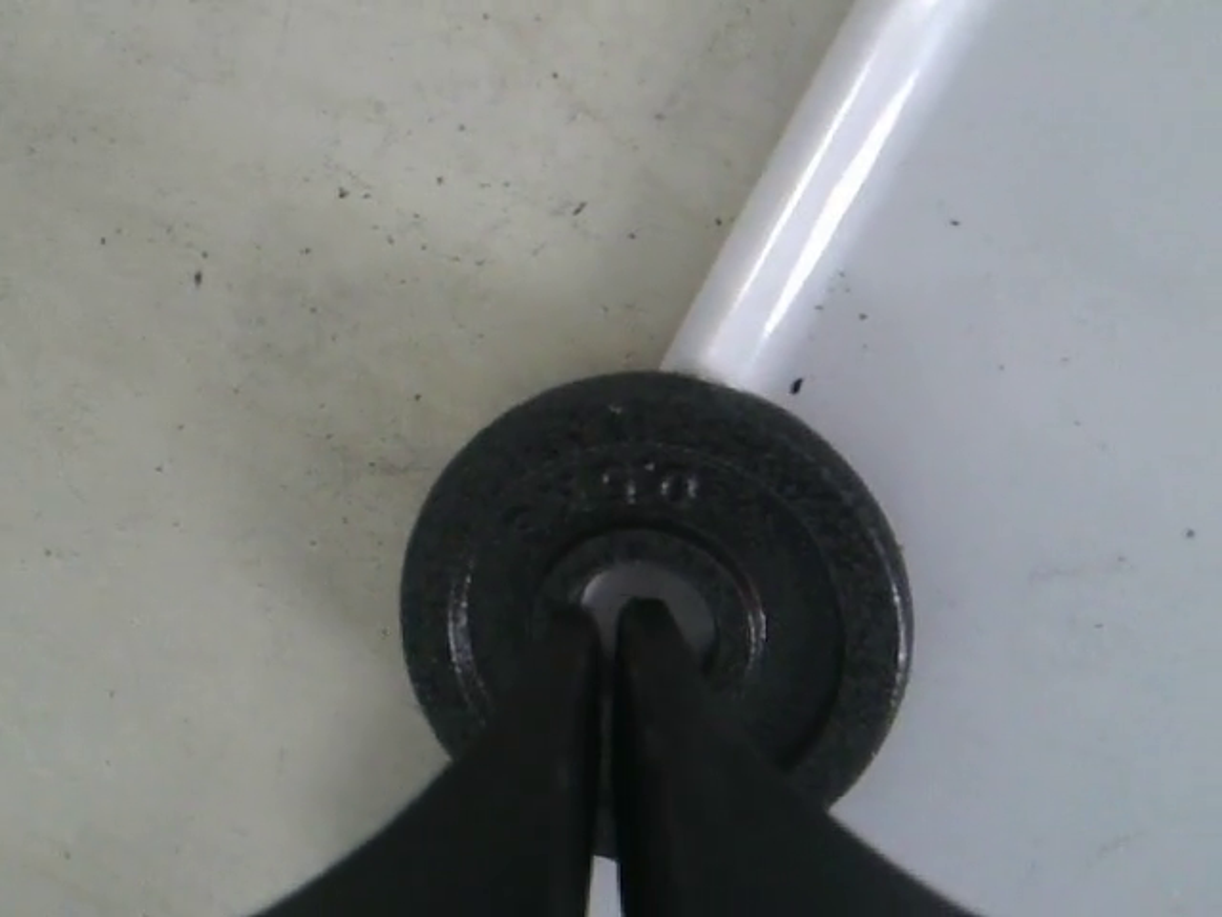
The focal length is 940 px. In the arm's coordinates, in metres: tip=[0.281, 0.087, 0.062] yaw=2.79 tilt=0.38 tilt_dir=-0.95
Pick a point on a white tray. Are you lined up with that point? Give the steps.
White tray: pixel (1070, 344)
Spot straight below the gripper: (680, 565)
Error right in the picture ≈ 0.061 m
Error up in the picture ≈ 0.039 m
Picture right, in the arm's axes = (cos(yaw), sin(yaw)) = (cos(2.79), sin(2.79)) = (-0.939, 0.344)
Picture up, in the arm's axes = (-sin(yaw), cos(yaw)) = (-0.344, -0.939)
Move = error right × picture right + error up × picture up = 0.061 × (-0.939, 0.344) + 0.039 × (-0.344, -0.939) = (-0.071, -0.016) m
New position = tip + move = (0.281, 0.087) + (-0.071, -0.016) = (0.210, 0.071) m
Distance to move = √((-0.071)² + (-0.016)²) = 0.073 m
Lined up (within 0.02 m)? 0.073 ≥ 0.02, so no
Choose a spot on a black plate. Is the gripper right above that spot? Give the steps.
Black plate: pixel (764, 518)
Spot straight below the gripper: (680, 565)
Error right in the picture ≈ 0.014 m
Error up in the picture ≈ 0.009 m
Picture right, in the arm's axes = (cos(yaw), sin(yaw)) = (cos(2.79), sin(2.79)) = (-0.939, 0.344)
Picture up, in the arm's axes = (-sin(yaw), cos(yaw)) = (-0.344, -0.939)
Move = error right × picture right + error up × picture up = 0.014 × (-0.939, 0.344) + 0.009 × (-0.344, -0.939) = (-0.016, -0.004) m
New position = tip + move = (0.281, 0.087) + (-0.016, -0.004) = (0.265, 0.083) m
Distance to move = √((-0.016)² + (-0.004)²) = 0.016 m
Lined up (within 0.02 m)? 0.016 < 0.02, so yes
